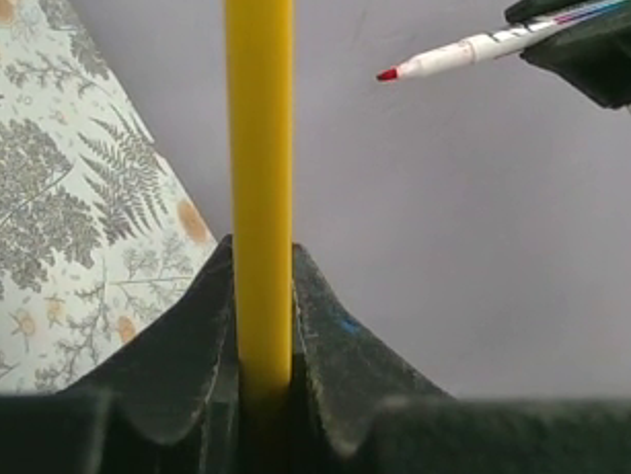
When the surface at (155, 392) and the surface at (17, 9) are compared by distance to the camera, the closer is the surface at (155, 392).
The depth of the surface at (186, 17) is 26.7 in.
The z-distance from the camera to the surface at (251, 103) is 2.9 in.
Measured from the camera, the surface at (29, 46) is 21.9 in away.
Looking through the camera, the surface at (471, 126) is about 27.2 in away.
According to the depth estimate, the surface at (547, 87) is 26.5 in from the camera.
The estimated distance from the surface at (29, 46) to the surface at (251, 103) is 21.1 in.
